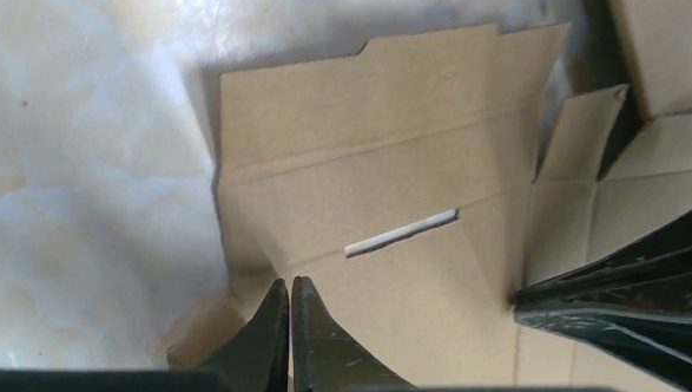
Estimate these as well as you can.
I want to know how far the spot at 420,172 is from the camera. (Unit: cm)
Answer:
about 18 cm
Order the spot at 190,99 and the spot at 426,50 by distance to the camera: which is closest?
Answer:
the spot at 190,99
Along the viewing direction, how far away is the spot at 343,18? (Unit: cm)
Answer:
about 15 cm
Tell me which of the spot at 415,321 and the spot at 58,366 is more distant from the lens.
Answer:
the spot at 415,321
